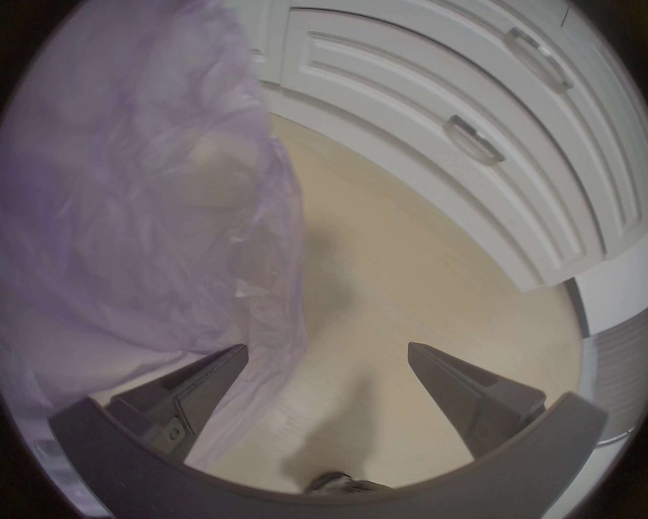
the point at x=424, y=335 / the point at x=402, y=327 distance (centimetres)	4.1
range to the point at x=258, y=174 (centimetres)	26.1
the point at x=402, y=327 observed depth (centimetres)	21.6
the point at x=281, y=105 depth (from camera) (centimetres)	33.3
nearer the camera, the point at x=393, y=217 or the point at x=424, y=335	point at x=424, y=335
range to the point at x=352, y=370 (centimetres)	18.3
